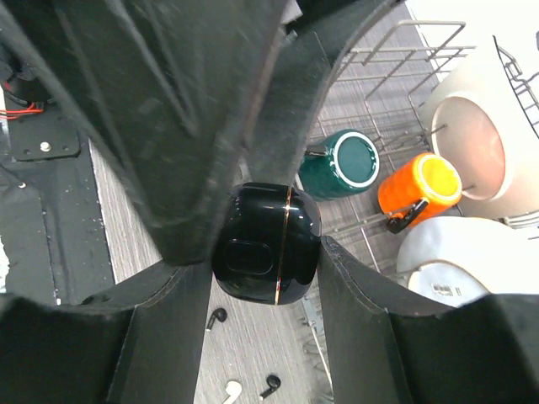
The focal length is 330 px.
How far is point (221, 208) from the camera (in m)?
0.081
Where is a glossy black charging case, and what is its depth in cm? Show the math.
Position in the image: (264, 260)
Edges: (254, 301), (283, 185)
Size in pixels = sqrt((283 - 254)**2 + (301 - 185)**2) = 120 px
True size ~ 5.0 cm
Distance from the camera = focal length * true size / size in pixels = 330 * 5.0 / 120 = 13.8 cm
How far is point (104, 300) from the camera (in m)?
0.071
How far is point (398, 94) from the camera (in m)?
0.656
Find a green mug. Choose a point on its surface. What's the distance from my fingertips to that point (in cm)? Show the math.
Where the fingertips would meet: pixel (264, 241), depth ~ 14.9 cm
Green mug: pixel (339, 167), depth ~ 39.6 cm
Forward = object depth - fingertip depth = 39.6 - 14.9 = 24.7 cm
Right of the fingertips ~ 8.6 cm
Down from the fingertips ~ -5.8 cm
Total distance = sqrt(forward**2 + right**2 + down**2) = sqrt(24.7**2 + 8.6**2 + (-5.8)**2) = 26.8 cm
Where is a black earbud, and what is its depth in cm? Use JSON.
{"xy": [274, 382], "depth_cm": 41.3}
